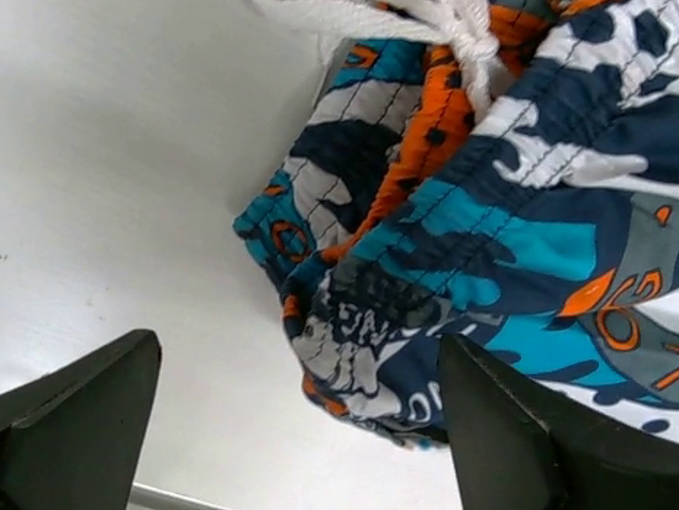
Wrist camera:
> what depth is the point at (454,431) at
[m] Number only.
0.129
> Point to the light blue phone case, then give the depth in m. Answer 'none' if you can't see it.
none
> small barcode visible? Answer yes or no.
no
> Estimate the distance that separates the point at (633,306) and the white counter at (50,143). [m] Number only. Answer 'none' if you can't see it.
0.202
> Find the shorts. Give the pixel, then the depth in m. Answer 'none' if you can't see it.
(561,217), 0.158 meters
